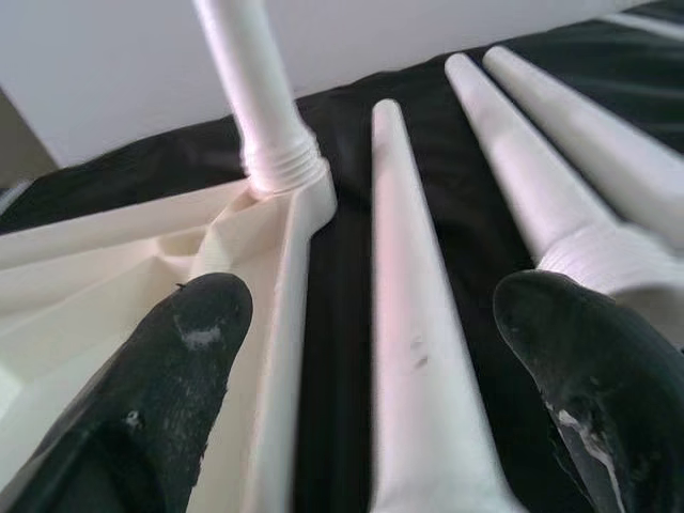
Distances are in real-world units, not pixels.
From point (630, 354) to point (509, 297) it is 0.030 m.
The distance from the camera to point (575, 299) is 0.080 m.
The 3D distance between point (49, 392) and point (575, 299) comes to 0.236 m.
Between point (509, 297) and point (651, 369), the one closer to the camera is point (651, 369).
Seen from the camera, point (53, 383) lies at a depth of 0.216 m.
